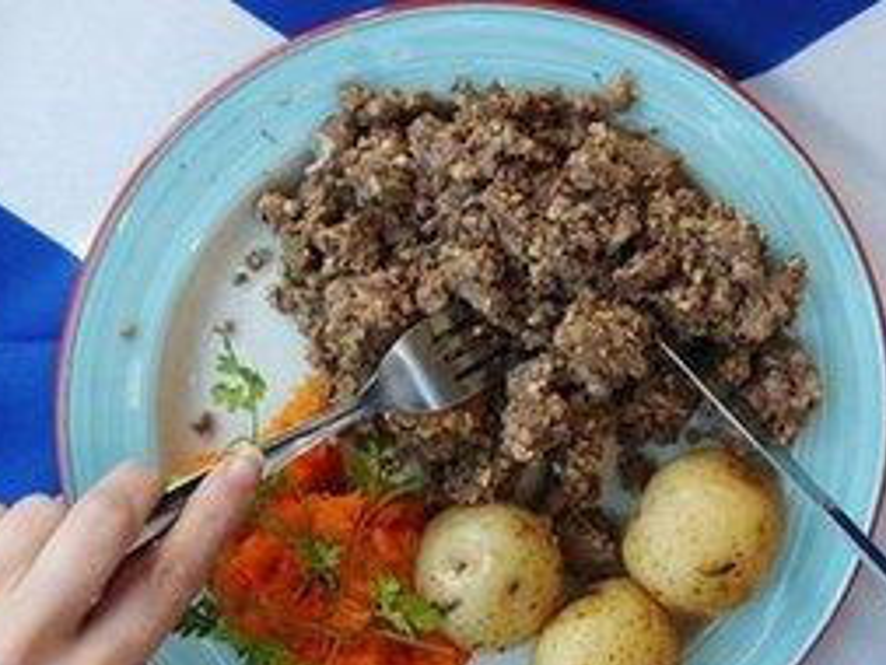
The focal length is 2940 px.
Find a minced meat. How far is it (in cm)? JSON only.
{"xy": [537, 281], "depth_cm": 90.8}
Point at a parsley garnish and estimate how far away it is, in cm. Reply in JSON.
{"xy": [236, 383], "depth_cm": 95.0}
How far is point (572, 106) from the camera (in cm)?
92.5
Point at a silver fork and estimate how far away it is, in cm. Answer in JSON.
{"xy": [390, 390], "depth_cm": 91.3}
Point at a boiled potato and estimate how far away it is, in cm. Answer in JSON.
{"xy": [702, 533], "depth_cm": 91.3}
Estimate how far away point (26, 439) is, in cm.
96.7
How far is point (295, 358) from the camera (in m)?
0.954
